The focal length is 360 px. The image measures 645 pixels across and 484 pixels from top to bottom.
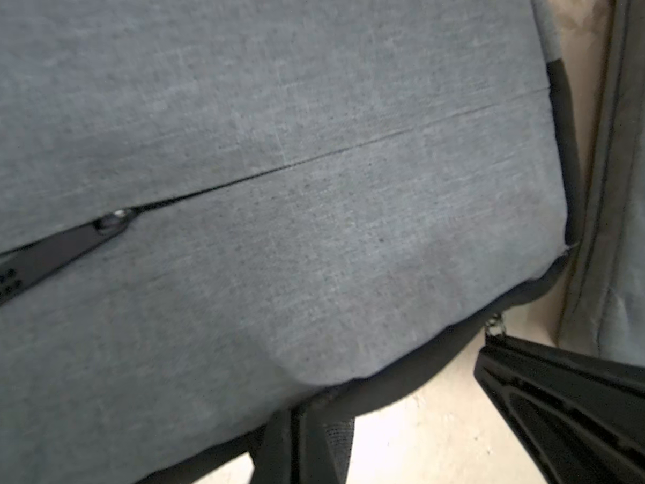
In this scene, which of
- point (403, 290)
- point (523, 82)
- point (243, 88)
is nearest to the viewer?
point (243, 88)

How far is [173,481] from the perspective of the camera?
0.332 ft

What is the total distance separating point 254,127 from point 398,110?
1.83 inches

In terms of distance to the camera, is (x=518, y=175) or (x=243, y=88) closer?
(x=243, y=88)

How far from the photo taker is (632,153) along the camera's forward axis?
0.165 meters

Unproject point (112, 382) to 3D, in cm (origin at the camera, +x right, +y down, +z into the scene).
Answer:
(-5.5, 3.4, 9.2)

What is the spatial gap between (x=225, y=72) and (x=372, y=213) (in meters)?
0.057

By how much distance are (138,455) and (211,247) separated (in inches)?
2.17

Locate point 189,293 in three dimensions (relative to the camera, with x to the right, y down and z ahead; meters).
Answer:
(-0.037, 0.013, 0.097)

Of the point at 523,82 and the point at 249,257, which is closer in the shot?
the point at 249,257

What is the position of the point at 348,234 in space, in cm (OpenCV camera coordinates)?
(0.7, -0.2, 10.9)

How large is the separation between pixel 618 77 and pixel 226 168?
0.652ft

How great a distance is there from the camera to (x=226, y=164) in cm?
9.7

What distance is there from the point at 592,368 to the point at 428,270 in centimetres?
5.5

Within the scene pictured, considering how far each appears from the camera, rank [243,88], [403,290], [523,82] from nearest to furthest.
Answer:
[243,88]
[403,290]
[523,82]

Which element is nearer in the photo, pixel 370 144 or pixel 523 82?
pixel 370 144

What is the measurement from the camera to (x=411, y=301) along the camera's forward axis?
11.9cm

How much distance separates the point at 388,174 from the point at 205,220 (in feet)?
0.187

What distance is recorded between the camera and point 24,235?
8.2 cm

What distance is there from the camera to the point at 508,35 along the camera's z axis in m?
0.134

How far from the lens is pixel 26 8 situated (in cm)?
7.8

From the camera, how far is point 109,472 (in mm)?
93

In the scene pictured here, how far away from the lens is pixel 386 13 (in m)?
0.110
